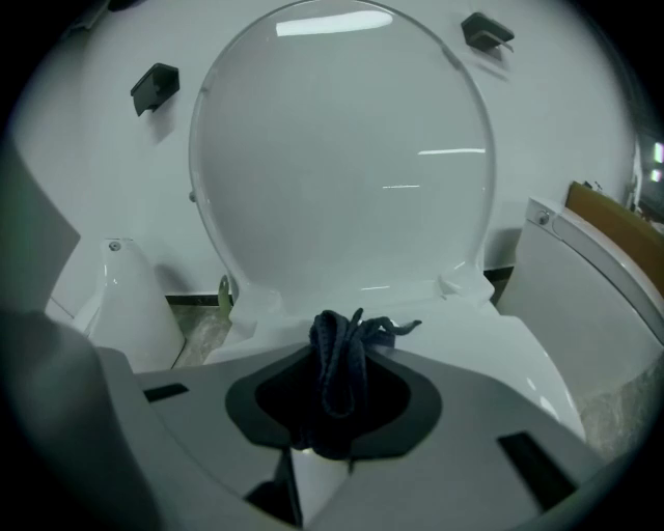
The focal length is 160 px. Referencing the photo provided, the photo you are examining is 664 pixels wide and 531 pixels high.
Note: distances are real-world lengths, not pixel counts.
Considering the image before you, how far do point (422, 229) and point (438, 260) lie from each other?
45mm

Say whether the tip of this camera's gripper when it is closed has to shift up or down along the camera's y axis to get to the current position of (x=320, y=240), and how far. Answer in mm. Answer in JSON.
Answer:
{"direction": "up", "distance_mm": 82}

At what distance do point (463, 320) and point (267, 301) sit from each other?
218 mm

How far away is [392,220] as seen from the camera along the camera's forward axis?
0.154 meters

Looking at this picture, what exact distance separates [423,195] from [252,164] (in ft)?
0.587

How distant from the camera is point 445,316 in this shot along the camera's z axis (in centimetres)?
13.7

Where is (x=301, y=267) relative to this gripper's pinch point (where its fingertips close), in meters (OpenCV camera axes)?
(-0.033, -0.053, 0.072)

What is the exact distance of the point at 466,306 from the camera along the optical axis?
5.38 inches

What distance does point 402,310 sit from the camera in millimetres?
149

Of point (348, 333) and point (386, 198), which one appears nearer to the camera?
point (348, 333)

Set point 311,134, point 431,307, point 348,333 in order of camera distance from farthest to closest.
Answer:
point 431,307 → point 311,134 → point 348,333

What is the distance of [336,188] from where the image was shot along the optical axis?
0.145 meters

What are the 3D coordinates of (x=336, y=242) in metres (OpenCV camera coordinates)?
(0.001, -0.026, 0.166)

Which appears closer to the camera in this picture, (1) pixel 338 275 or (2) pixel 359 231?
(2) pixel 359 231

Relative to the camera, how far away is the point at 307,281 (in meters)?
0.186

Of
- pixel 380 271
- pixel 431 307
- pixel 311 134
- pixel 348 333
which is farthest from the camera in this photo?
pixel 380 271

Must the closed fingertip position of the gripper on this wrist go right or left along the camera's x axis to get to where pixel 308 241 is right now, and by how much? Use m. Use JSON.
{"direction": "left", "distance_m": 0.022}

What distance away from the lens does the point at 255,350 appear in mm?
122

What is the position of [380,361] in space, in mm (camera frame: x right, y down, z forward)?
(24, 51, 75)

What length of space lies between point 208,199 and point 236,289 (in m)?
0.116

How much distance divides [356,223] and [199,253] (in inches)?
30.55

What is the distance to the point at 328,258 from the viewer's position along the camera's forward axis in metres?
0.174

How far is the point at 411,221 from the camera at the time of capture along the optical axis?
153 mm

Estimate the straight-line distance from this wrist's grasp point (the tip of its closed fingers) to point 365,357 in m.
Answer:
0.034

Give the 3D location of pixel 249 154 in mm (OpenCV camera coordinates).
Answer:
(-88, -116, 128)

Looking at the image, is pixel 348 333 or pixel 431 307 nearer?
pixel 348 333

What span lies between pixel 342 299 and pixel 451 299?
12.1cm
